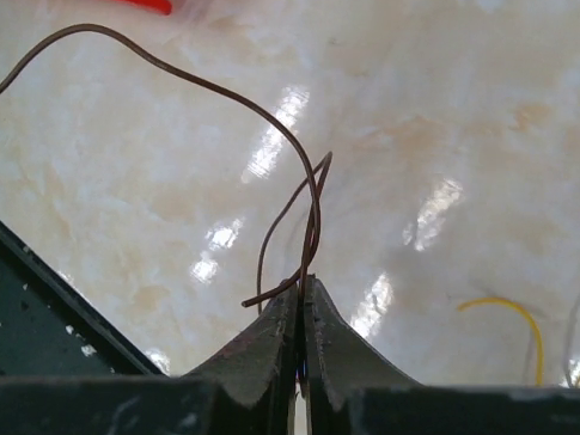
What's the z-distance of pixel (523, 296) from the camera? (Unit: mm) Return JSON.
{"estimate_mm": 190}
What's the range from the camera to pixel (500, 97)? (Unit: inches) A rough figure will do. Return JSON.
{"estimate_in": 8}
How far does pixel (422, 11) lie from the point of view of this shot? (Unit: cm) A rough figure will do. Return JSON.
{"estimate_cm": 21}
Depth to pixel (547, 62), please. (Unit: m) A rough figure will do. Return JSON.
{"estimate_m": 0.19}
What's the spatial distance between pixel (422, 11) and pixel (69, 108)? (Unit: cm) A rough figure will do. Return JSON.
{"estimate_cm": 21}
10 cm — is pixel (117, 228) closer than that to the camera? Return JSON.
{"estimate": false}
